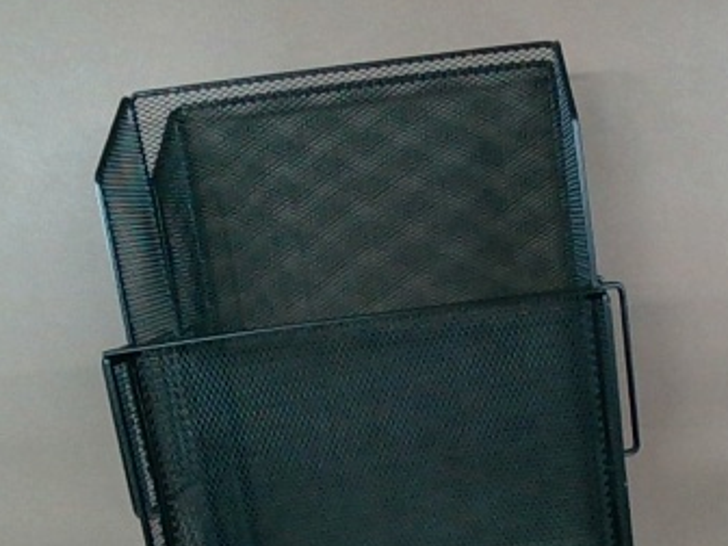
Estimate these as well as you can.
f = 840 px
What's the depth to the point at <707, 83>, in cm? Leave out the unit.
52.5

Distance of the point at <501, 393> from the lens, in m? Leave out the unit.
0.551

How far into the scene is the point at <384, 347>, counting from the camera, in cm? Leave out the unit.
55.9

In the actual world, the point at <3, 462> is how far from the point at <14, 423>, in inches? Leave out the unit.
1.2

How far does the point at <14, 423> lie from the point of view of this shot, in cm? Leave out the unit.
60.0

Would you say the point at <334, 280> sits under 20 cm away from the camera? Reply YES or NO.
NO

